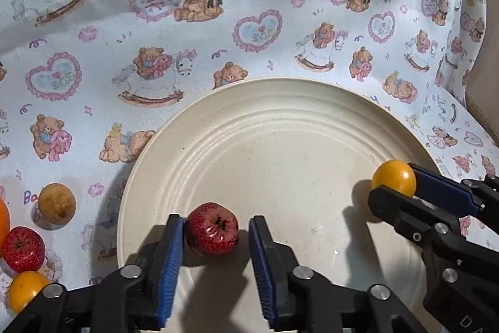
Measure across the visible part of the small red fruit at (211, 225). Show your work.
Physical size ≈ 2.5 cm
Edge pixels: (211, 202), (211, 256)
Size in pixels = 256 − 202 = 54 px
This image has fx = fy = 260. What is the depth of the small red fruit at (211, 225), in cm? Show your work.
Depth = focal length × physical size / size in pixels = 260 × 2.5 / 54 = 12.0 cm
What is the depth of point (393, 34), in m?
0.19
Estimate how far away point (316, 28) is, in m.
0.17
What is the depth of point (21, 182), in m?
0.15
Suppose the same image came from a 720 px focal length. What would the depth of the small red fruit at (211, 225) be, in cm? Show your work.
Depth = focal length × physical size / size in pixels = 720 × 2.5 / 54 = 33.3 cm
